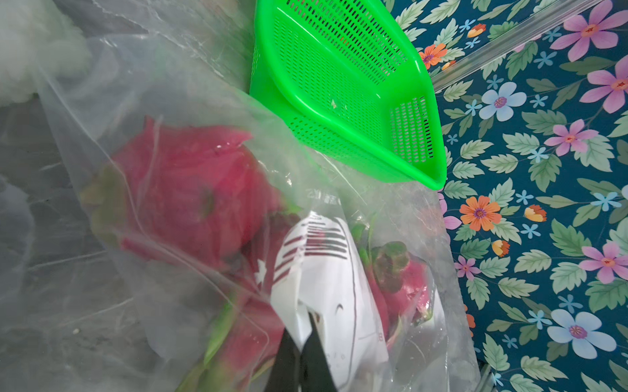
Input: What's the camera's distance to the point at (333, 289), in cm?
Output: Approximately 9.4 centimeters.
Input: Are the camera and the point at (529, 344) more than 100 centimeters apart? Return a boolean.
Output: False
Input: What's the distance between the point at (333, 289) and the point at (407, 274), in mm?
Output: Approximately 204 millimeters.
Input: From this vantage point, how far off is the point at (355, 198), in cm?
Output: Approximately 37.5 centimeters.
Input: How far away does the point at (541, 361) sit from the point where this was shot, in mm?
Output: Approximately 532 millimeters.
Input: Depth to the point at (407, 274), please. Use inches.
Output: Approximately 10.4 inches.
